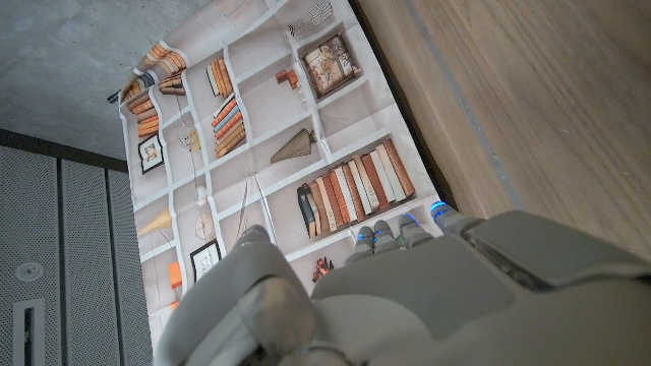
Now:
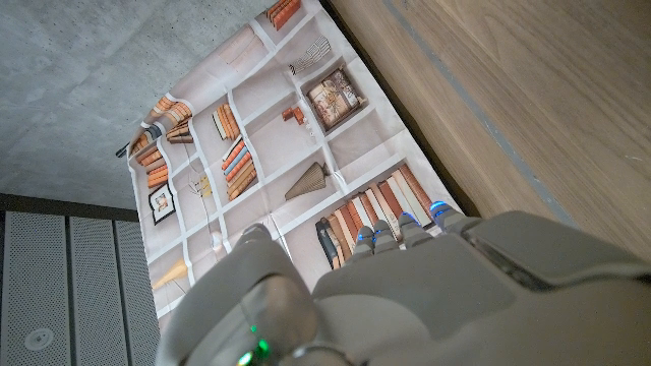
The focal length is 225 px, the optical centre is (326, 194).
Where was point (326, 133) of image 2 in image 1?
[317, 100]
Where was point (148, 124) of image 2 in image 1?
[140, 71]
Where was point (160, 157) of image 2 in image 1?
[151, 106]
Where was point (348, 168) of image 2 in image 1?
[334, 137]
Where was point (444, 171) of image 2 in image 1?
[426, 150]
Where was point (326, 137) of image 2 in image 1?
[316, 104]
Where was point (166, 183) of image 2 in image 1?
[156, 134]
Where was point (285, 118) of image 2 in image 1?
[278, 80]
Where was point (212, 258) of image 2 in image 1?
[196, 212]
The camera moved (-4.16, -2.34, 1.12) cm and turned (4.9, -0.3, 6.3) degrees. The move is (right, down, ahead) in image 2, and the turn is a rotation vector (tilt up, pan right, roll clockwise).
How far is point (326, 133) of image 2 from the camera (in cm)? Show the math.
Match in image 1: (317, 100)
Lens distortion: small, but non-square pixels can throw off triangulation
Estimated depth ~ 60.7 cm
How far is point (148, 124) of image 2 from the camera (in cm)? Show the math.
Match in image 1: (140, 71)
Lens distortion: small, but non-square pixels can throw off triangulation
Estimated depth ~ 79.6 cm
